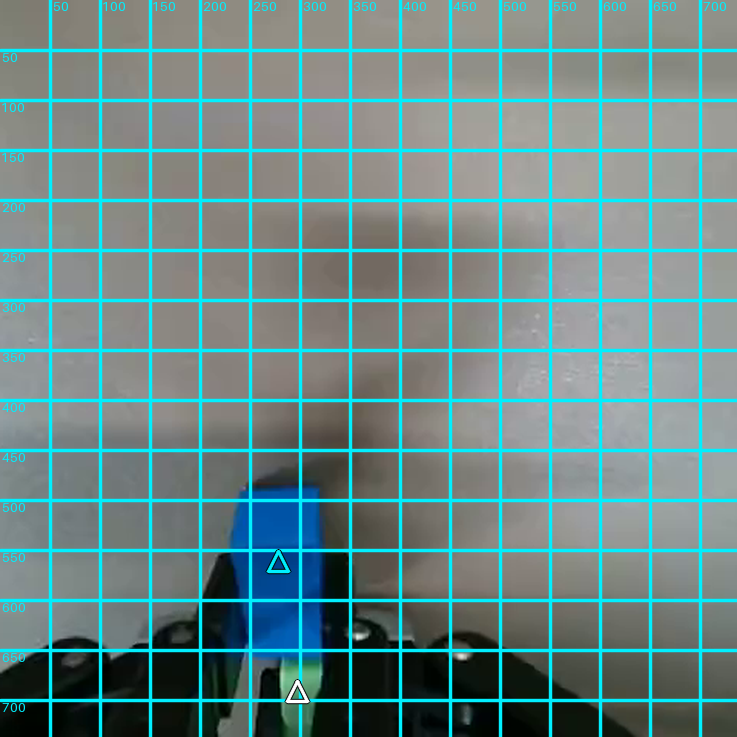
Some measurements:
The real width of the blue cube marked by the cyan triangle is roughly 1.8 centimeters.
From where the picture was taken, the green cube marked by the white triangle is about 13.8 centimeters away.
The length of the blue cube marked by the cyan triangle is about 3.9 centimeters.
